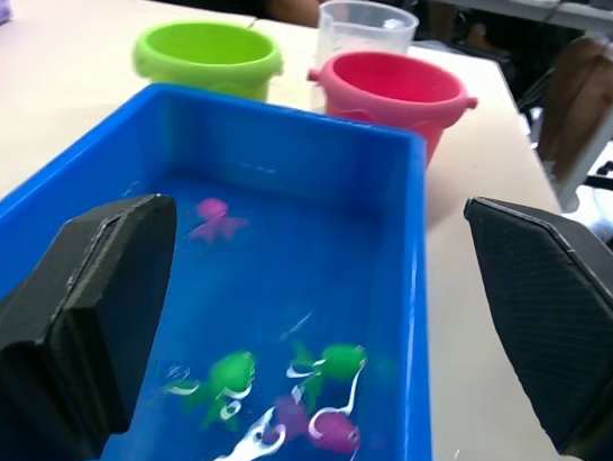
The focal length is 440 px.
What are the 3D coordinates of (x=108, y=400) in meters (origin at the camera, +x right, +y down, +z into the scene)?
(-0.030, 0.025, 0.065)

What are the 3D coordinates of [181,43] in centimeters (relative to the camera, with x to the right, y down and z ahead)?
(-10.9, -16.2, 38.0)

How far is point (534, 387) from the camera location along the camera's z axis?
0.246ft

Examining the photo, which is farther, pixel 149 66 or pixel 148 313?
pixel 149 66

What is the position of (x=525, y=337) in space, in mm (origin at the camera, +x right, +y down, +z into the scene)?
(38, 19, 77)

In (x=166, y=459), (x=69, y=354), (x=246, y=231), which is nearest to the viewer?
(x=69, y=354)

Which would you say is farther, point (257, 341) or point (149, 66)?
point (149, 66)

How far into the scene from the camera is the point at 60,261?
2.45 inches

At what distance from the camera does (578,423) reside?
0.065 meters

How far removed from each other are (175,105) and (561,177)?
132.2cm

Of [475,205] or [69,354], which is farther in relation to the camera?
[475,205]

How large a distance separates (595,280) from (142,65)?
32.5 cm

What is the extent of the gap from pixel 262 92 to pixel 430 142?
0.131 m

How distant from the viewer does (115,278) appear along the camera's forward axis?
62 mm

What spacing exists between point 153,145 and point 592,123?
1272 mm

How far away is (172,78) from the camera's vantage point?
1.015 ft

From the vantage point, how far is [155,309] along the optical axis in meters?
0.083

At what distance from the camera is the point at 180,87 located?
30.4 centimetres

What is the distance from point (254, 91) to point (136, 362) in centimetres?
28.4

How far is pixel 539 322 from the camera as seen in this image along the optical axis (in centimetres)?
7.3

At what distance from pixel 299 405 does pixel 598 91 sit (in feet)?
4.279

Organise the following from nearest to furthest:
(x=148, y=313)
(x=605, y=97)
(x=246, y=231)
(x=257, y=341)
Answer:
(x=148, y=313) → (x=257, y=341) → (x=246, y=231) → (x=605, y=97)

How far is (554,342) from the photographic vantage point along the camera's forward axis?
0.229 ft
